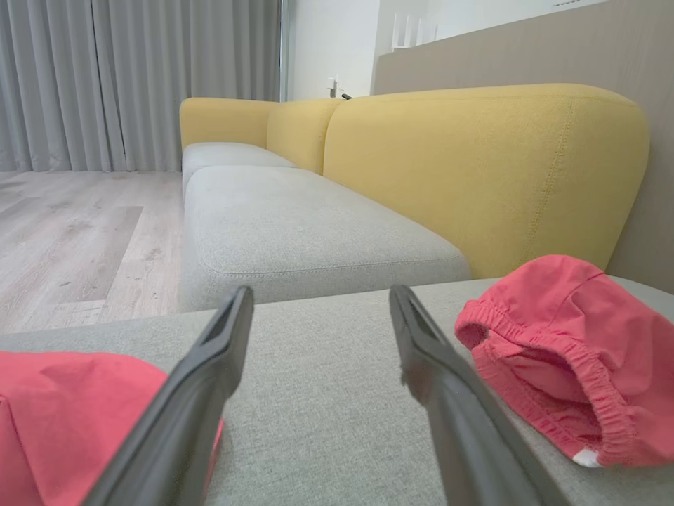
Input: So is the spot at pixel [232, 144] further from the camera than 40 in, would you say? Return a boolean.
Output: True
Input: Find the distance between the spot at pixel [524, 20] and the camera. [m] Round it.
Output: 1.00
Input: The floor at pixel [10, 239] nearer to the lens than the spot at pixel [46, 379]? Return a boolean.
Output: False
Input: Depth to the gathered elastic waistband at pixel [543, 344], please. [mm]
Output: 218
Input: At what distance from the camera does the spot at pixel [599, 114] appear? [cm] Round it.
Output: 64
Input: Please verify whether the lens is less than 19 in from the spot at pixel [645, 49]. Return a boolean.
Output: False
